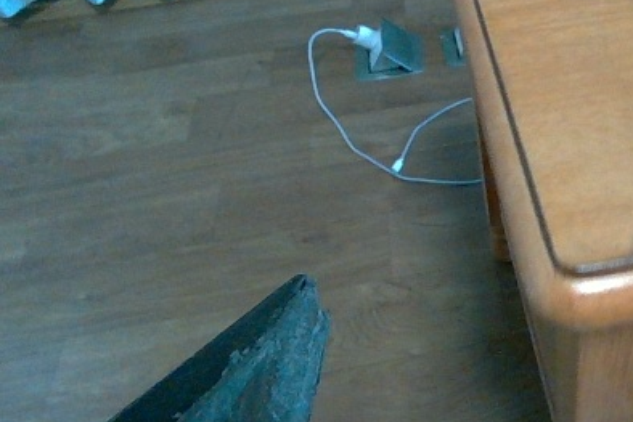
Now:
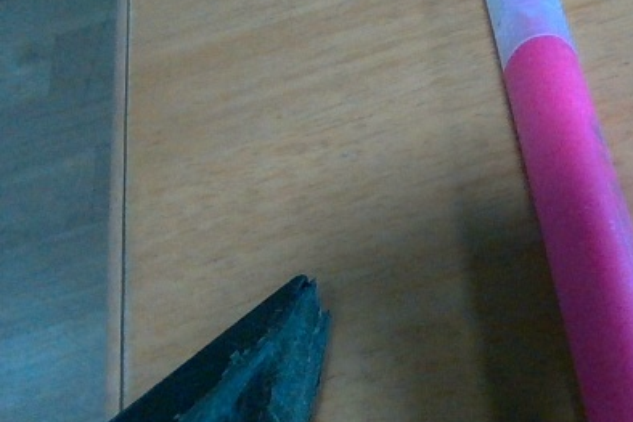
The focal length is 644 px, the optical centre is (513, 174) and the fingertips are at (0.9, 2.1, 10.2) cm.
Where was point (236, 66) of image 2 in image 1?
[538, 14]
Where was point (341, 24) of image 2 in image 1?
[587, 3]
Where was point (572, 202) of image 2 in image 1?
out of view
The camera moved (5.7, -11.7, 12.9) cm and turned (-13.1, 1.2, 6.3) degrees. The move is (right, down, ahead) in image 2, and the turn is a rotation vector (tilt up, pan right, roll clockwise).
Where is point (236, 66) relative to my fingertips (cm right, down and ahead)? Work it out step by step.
Match in image 1: (538, 14)
Lens distortion: small
With the camera's turn undone = (538, 14) rotated by (13.1, -1.2, -6.3) degrees = (498, -156)
Parallax in x = 498 - 236 = 262 px
Pixels from centre = 498 - 513 = -15 px
Depth = (focal length * move right - pixels from centre * move ahead) / parallax = (644 * 5.7 - (-15) * 12.9) / 262 = (3670.8 - (-193.5)) / 262 = 3864.3 / 262 = 14.7 cm
Right of the camera = (x - centre x) * depth / focal length = (236 - 513) * 14.7 / 644 = -6.3 cm
Down from the camera = (y - centre y) * depth / focal length = (66 - 174) * 14.7 / 644 = -2.5 cm
Offset = (right, down, depth) - fingertips = (-6.3, -2.5, 14.7) - (0.9, 2.1, 10.2) = (-7.2, -4.6, 4.5) cm
Between the fingers? no
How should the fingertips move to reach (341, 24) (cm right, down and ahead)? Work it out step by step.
Match in image 1: (587, 3)
Lens distortion: small
With the camera's turn undone = (587, 3) rotated by (13.1, -1.2, -6.3) degrees = (550, -175)
Parallax in x = 550 - 341 = 209 px
Pixels from centre = 550 - 513 = 37 px
Depth = (focal length * move right - pixels from centre * move ahead) / parallax = (644 * 5.7 - 37 * 12.9) / 209 = (3670.8 - 477.3) / 209 = 3193.5 / 209 = 15.3 cm
Right of the camera = (x - centre x) * depth / focal length = (341 - 513) * 15.3 / 644 = -4.1 cm
Down from the camera = (y - centre y) * depth / focal length = (24 - 174) * 15.3 / 644 = -3.6 cm
Offset = (right, down, depth) - fingertips = (-4.1, -3.6, 15.3) - (0.9, 2.1, 10.2) = (-5.0, -5.7, 5.1) cm
Between the fingers? no
